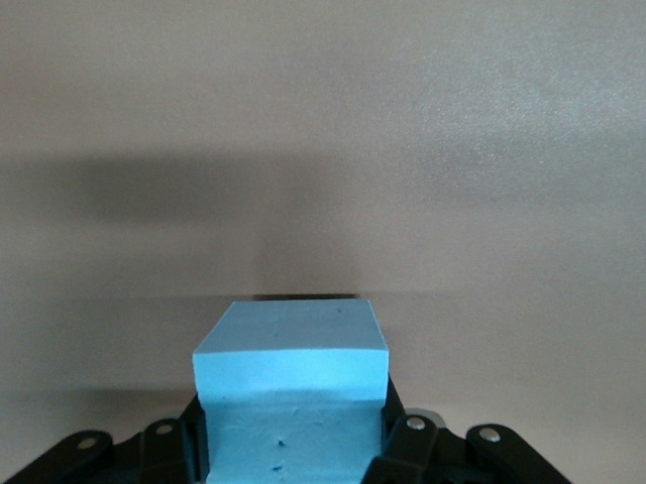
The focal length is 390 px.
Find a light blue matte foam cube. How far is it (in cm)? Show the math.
Position in the image: (293, 372)
Edge pixels: (198, 391), (386, 391)
Apparent size = 386 − 198 = 188 px
Actual size ≈ 5.8 cm
Depth = focal length × actual size / apparent size = 390 × 5.8 / 188 = 12.0 cm
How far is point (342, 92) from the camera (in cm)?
16.5
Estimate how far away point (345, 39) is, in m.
0.160
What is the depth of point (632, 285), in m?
0.178
